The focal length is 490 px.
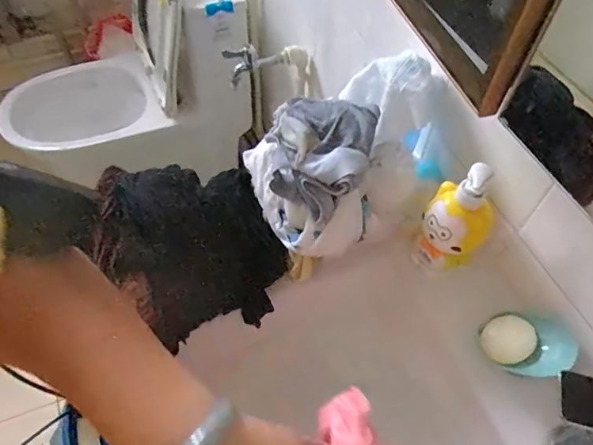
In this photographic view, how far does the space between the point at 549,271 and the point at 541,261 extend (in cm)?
1.4

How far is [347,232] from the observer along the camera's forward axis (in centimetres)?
58.0

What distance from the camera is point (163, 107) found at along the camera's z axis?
1324mm

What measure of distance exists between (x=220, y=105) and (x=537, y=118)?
0.851 m

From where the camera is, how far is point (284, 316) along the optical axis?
66.0 cm

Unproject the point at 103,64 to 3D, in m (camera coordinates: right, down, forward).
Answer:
(-0.544, -0.445, 1.383)

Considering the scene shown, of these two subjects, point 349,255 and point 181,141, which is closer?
point 349,255

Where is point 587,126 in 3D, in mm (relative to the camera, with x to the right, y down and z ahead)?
(435, -144, 722)

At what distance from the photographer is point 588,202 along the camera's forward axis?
29.35 inches

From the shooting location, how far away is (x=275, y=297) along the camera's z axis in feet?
2.148

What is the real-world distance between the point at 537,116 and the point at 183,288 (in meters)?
0.582

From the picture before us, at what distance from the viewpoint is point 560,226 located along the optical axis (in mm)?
555

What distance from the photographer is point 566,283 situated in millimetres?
550

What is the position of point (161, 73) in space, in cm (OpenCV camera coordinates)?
(-36.3, -40.1, 131.6)

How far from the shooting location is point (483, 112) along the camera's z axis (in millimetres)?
400

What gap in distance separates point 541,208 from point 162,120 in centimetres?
105.6

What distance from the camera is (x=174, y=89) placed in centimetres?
128.7

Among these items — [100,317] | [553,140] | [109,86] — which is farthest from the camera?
[109,86]

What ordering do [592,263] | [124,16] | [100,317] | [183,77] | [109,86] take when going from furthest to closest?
[124,16], [109,86], [183,77], [592,263], [100,317]

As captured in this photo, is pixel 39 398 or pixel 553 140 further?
pixel 553 140

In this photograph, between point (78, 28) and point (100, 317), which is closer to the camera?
point (100, 317)

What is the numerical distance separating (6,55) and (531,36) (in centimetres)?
185.0

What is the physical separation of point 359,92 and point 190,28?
0.630 m
